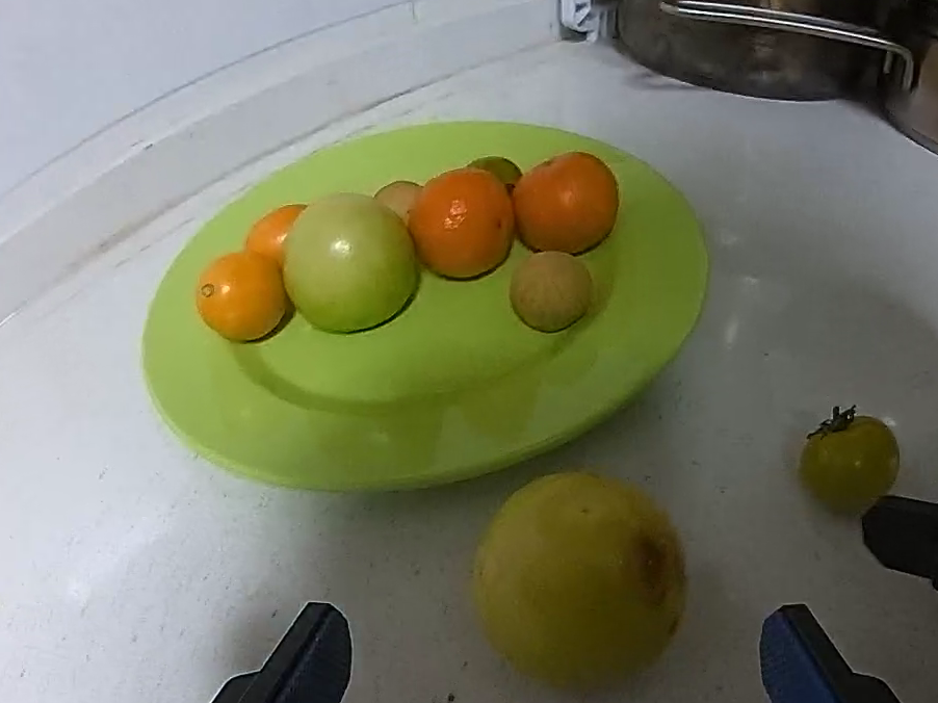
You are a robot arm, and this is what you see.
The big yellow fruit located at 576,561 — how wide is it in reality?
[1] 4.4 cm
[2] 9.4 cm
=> [1]
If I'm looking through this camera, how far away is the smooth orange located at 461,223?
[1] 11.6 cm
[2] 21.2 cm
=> [2]
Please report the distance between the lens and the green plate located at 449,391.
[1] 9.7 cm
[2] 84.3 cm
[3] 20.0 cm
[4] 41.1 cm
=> [3]
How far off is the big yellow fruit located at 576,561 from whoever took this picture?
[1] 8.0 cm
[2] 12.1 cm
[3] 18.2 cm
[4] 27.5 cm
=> [2]
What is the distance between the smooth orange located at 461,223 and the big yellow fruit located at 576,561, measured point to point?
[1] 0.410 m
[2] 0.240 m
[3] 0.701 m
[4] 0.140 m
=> [4]
